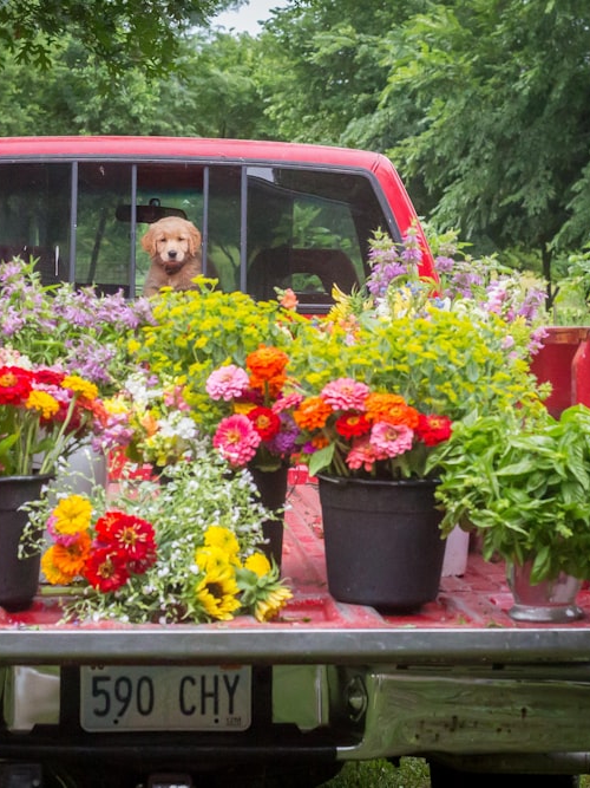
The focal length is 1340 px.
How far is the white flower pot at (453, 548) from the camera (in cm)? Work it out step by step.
Endpoints: (459, 526), (453, 577)
Physical span ≈ 11.8 cm
Apparent span = √((459 − 453)² + (577 − 526)²) = 51 px
Distance = focal length × physical span / apparent span = 1340 × 11.8 / 51 = 310.0 cm
